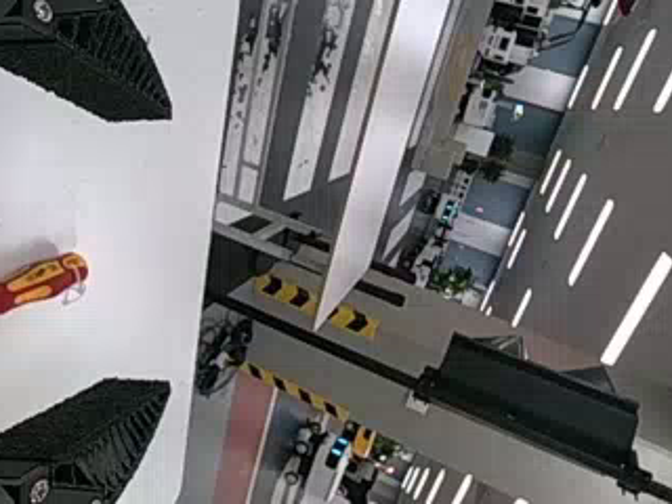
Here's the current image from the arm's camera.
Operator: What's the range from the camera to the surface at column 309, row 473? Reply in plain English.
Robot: The z-distance from the camera to the surface at column 309, row 473 is 22.1 ft.
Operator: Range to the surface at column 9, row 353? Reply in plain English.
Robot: The surface at column 9, row 353 lies at roughly 1.3 ft from the camera.
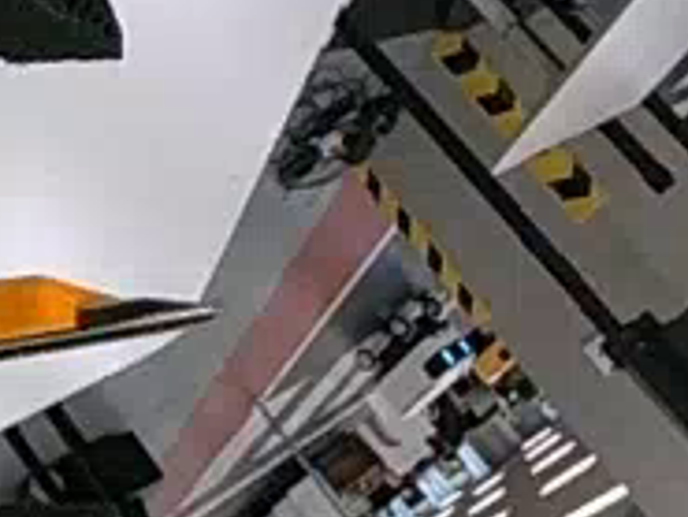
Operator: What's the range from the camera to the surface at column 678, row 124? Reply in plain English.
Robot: The z-distance from the camera to the surface at column 678, row 124 is 8.7 ft.
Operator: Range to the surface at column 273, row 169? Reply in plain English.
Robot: The surface at column 273, row 169 lies at roughly 8.8 ft from the camera.
